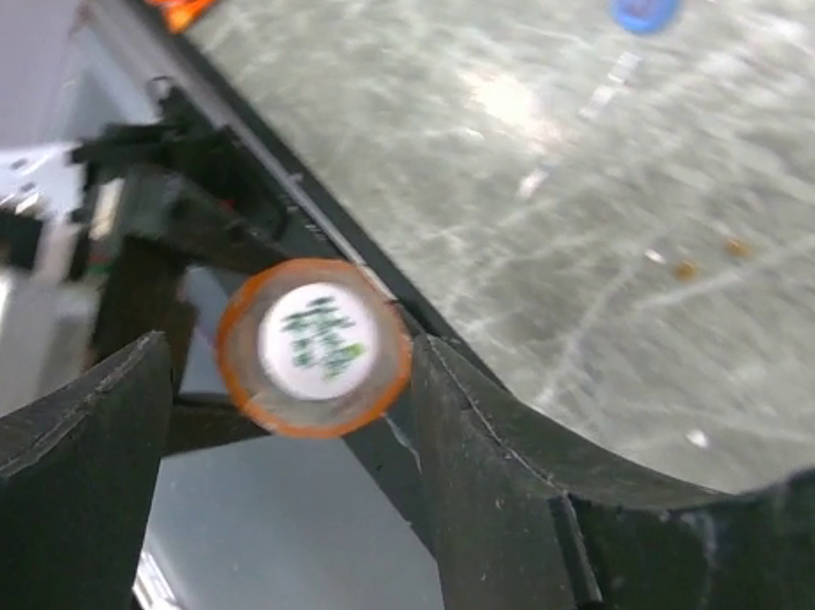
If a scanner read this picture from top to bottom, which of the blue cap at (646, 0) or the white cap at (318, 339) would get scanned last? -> the white cap
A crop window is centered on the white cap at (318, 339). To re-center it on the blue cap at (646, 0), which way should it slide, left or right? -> right
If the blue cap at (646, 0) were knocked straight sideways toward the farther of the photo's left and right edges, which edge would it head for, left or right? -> left
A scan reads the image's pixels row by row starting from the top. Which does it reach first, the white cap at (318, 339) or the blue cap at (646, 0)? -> the blue cap
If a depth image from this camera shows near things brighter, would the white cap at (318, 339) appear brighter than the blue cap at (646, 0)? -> yes
